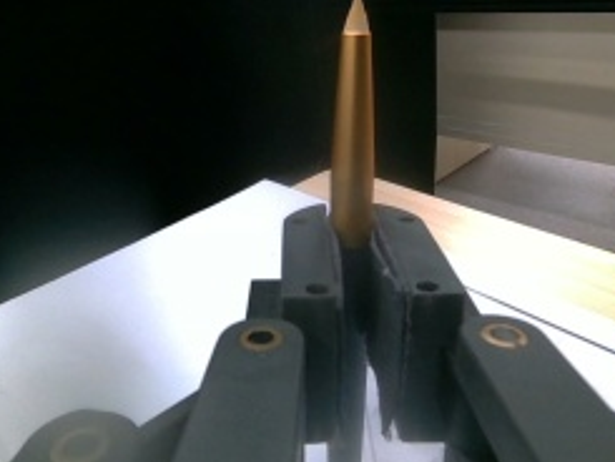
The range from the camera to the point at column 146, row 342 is 40.2 cm.
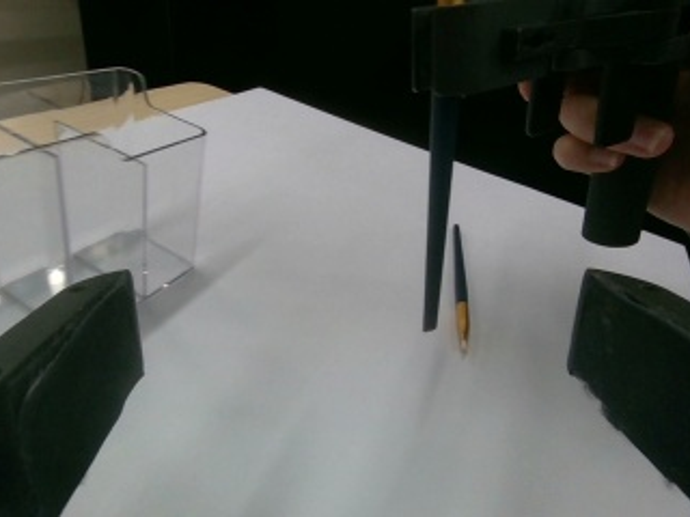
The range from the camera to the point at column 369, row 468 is 19.9 cm.
